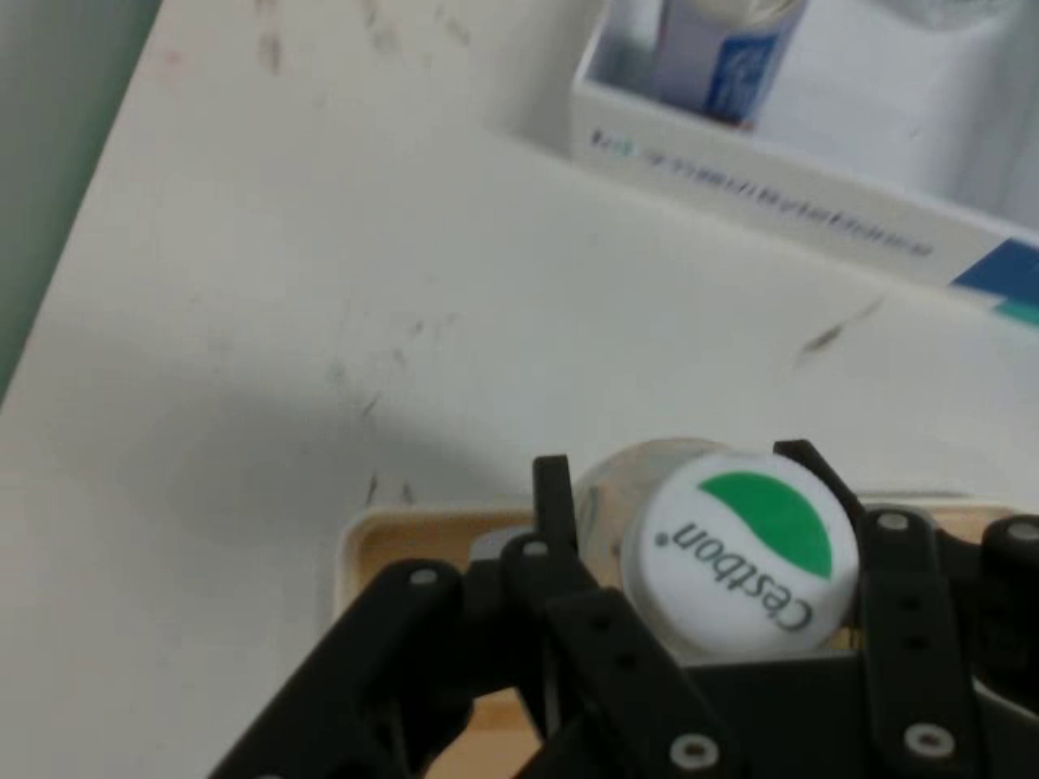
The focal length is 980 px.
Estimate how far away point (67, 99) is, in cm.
48.6
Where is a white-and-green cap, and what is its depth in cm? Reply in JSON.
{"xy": [741, 552], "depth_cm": 14.7}
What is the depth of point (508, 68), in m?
0.48
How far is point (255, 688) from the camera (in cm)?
43.8
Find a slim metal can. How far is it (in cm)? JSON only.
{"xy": [719, 47], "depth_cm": 34.9}
